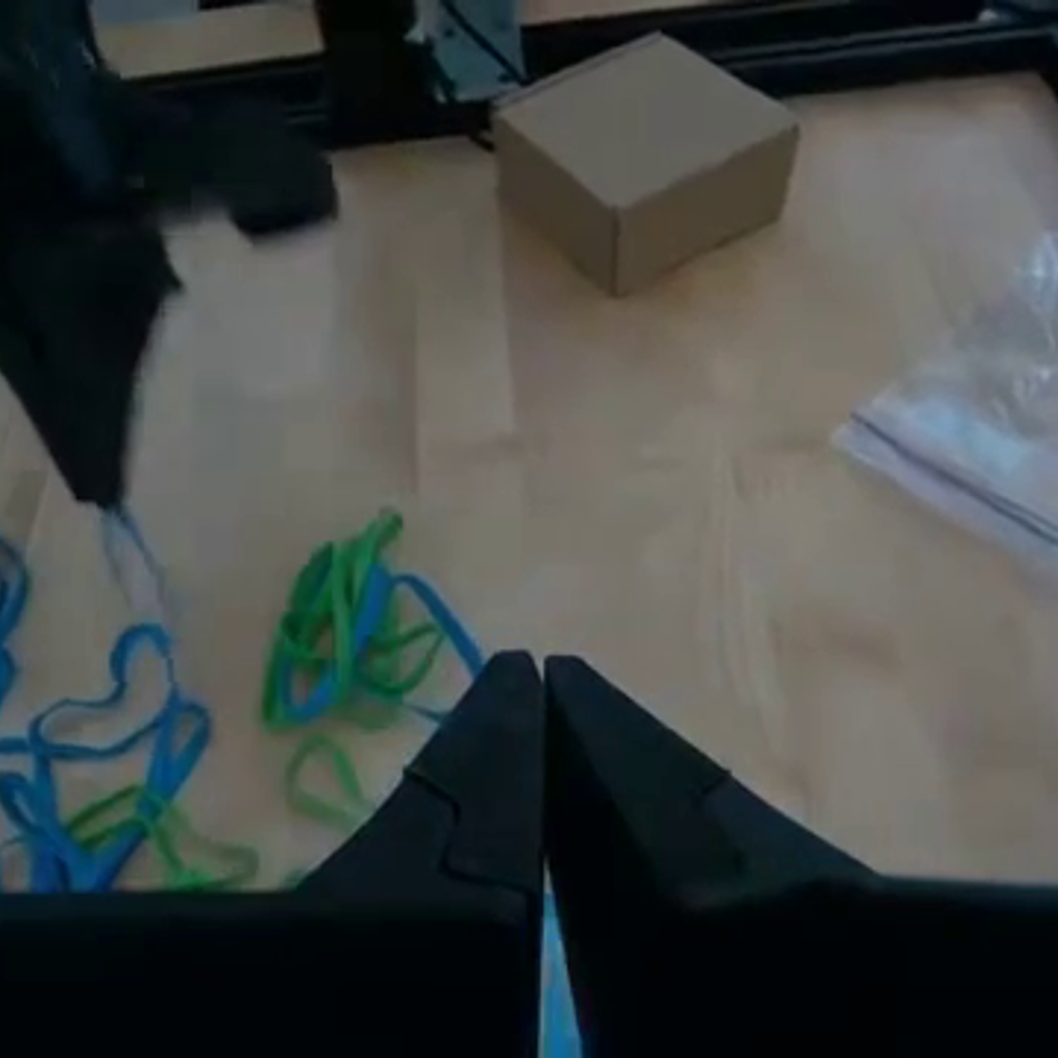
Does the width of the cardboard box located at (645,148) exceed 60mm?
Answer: Yep.
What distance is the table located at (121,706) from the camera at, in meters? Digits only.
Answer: 0.364
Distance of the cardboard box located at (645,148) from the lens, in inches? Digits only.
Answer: 17.2
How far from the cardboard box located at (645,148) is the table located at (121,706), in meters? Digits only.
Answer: 0.332
